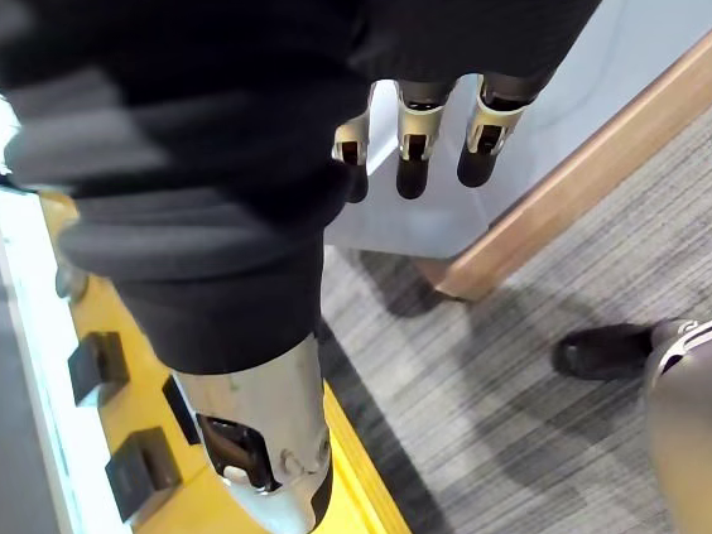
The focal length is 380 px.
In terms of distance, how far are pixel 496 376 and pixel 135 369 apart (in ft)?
2.129

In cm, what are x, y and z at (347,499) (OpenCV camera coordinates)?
(-1.0, 28.8, 46.4)

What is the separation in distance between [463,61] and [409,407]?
0.665 meters

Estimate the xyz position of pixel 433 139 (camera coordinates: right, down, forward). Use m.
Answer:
(0.031, -0.050, 0.152)

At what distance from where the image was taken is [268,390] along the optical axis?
68 millimetres

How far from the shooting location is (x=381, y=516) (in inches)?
18.13

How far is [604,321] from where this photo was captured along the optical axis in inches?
21.28

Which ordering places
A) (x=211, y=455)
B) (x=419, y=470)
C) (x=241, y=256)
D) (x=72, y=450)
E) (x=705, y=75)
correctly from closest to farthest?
(x=241, y=256) < (x=211, y=455) < (x=705, y=75) < (x=419, y=470) < (x=72, y=450)

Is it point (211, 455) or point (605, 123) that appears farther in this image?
point (605, 123)

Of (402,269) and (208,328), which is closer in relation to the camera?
(208,328)

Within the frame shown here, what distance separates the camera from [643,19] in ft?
0.970

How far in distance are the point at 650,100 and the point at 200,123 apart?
21.46 inches

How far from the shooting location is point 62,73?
0.044 meters

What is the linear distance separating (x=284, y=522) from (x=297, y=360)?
0.043 meters

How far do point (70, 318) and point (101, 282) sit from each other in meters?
0.151

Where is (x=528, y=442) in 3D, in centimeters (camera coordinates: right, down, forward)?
(25.8, 26.3, 56.5)

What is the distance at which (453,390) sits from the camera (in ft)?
2.070

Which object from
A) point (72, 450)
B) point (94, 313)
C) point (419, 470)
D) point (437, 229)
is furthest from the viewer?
point (72, 450)

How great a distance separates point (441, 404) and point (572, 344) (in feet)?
0.743

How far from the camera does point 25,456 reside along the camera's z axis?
86.9 centimetres

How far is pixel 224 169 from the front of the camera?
0.050 metres

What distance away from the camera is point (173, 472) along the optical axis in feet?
2.031
